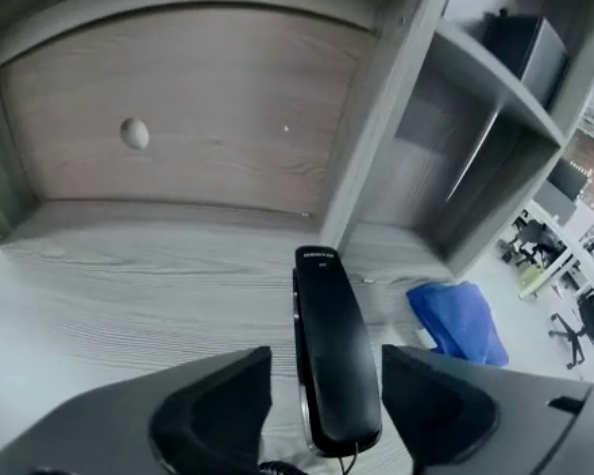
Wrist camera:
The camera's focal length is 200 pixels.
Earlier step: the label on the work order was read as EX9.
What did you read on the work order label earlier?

The work order label read EX9.

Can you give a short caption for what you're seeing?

A gripper is positioned around a black handset above a wood-grain desk with shelves.

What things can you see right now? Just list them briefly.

Black handset, blue cloth, wooden desk, shelves, office chairs, gripper fingers

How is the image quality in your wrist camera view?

The picture is slightly soft and hazy, with wide-angle distortion that makes straight edges look curved.

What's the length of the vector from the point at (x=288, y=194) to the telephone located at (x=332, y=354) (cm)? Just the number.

25.4

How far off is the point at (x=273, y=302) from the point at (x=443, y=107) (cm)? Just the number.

36.5

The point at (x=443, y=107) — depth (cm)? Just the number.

23.1

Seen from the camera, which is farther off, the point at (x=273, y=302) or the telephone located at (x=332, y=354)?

point at (x=273, y=302)

